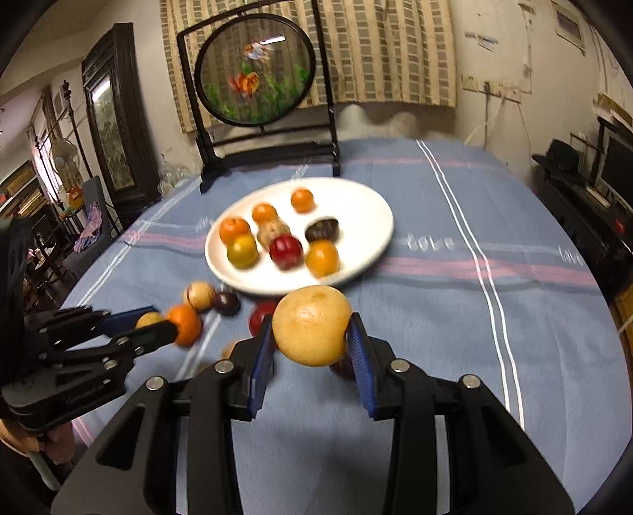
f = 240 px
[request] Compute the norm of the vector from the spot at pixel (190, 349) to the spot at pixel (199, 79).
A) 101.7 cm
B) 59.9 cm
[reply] B)
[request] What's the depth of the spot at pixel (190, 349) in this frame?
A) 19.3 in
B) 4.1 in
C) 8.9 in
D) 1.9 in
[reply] C)
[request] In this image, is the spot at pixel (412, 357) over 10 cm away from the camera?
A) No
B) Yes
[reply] B)
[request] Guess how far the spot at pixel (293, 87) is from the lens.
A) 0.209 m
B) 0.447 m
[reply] B)
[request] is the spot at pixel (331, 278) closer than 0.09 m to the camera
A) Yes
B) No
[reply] B)
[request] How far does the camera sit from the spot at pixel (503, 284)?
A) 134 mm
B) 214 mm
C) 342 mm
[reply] B)
